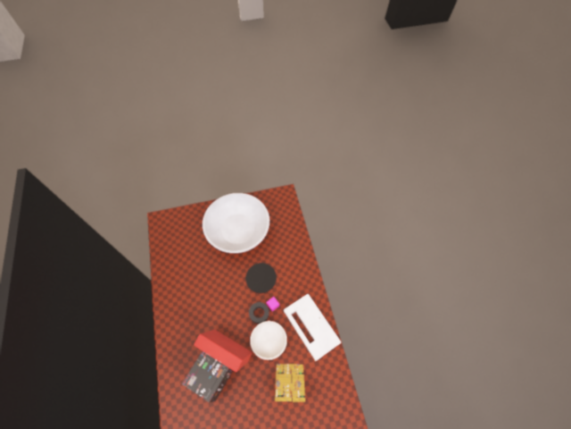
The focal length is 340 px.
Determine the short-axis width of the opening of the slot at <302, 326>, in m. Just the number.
0.019
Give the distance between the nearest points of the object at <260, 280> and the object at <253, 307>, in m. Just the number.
0.031
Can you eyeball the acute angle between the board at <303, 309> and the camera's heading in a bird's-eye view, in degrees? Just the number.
35
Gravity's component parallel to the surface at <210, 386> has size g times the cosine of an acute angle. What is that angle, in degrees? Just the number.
89
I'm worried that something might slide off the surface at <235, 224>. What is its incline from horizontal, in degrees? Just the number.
0
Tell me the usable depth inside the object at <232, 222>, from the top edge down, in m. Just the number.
0.051
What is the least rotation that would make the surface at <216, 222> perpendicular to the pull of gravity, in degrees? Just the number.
37
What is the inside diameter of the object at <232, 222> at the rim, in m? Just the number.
0.201
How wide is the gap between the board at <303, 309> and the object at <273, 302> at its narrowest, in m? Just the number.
0.020
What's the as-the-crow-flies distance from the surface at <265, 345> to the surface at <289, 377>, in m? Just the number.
0.110
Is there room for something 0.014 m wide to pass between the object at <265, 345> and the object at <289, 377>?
yes
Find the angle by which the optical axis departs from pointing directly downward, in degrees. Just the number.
28
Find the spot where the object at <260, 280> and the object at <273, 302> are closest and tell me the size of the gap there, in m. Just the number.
0.028
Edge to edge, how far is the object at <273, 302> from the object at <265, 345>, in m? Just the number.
0.034
